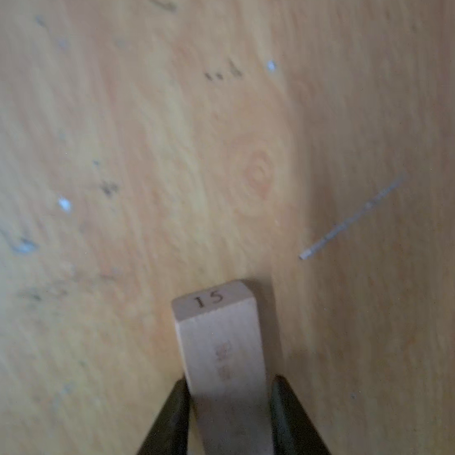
1. Work out where to send the fingers, relative to themselves, to reach the pale plank at pixel (217, 331). Give it in cm. Positive means right and up and forward.
(-0.1, 2.8, -0.1)
